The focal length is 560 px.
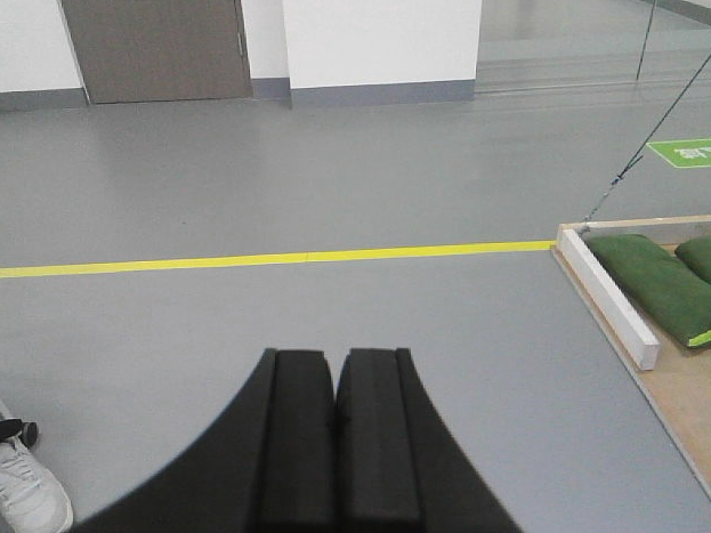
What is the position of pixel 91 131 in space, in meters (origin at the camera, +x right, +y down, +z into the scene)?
(-1.307, -0.668, 2.750)

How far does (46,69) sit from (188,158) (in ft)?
4.00

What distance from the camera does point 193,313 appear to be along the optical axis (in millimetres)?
1541

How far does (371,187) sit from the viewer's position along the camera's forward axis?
2.13 meters

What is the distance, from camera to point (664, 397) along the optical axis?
4.061 feet

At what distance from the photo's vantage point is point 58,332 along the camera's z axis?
1493mm

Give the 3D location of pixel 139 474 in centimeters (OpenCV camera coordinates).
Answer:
(-42.1, 40.5, 111.3)

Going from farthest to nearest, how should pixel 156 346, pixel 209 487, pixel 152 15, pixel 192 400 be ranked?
pixel 152 15, pixel 156 346, pixel 192 400, pixel 209 487

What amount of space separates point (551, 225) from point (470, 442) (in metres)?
0.94

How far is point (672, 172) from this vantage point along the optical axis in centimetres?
215.9

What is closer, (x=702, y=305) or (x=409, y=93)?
(x=702, y=305)

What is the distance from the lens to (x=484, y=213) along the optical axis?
1934 millimetres

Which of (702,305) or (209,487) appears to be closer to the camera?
(209,487)

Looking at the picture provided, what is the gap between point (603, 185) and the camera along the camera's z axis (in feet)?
6.75

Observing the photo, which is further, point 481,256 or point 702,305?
point 481,256

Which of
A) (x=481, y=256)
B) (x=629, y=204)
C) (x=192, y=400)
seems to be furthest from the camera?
(x=629, y=204)

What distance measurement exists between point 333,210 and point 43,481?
122.3 centimetres

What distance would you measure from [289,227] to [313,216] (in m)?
0.11

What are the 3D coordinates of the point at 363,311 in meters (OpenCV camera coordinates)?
(0.021, 0.120, 1.527)

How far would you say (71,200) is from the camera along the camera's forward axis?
2137 millimetres

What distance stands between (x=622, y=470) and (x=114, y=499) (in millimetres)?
941

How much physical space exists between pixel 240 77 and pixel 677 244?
2.28 metres

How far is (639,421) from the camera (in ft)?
3.95
